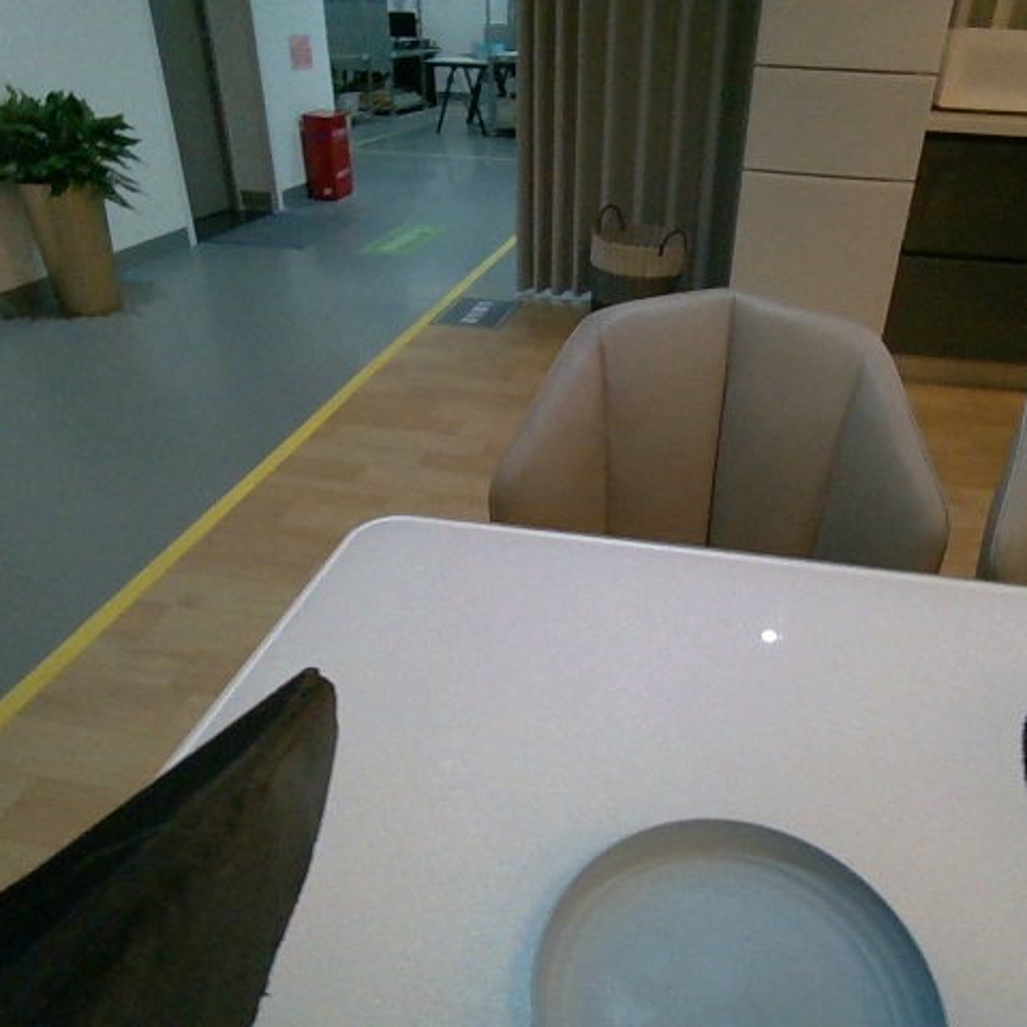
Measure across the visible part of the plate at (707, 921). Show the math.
Physical size ~ 18.5 cm
Edges: (548, 923), (901, 923)
Size in the image = 901 - 548 = 353 px
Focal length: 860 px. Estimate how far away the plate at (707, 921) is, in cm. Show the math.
Depth = focal length * physical size / size in the image = 860 * 18.5 / 353 = 45.1 cm
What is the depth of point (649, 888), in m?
0.475
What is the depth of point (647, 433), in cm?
92.2
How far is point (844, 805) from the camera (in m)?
0.527
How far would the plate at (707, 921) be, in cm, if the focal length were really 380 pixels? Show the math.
Depth = focal length * physical size / size in the image = 380 * 18.5 / 353 = 19.9 cm
